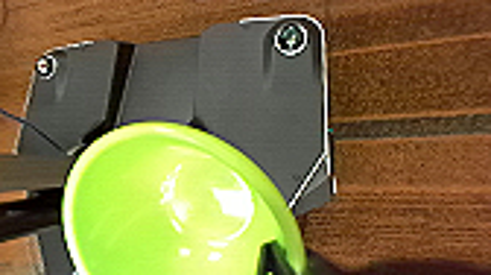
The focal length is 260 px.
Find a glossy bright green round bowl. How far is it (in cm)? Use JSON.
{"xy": [176, 209], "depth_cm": 16.0}
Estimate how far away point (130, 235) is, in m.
0.146
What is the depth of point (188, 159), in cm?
15.3
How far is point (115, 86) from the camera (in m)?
0.553
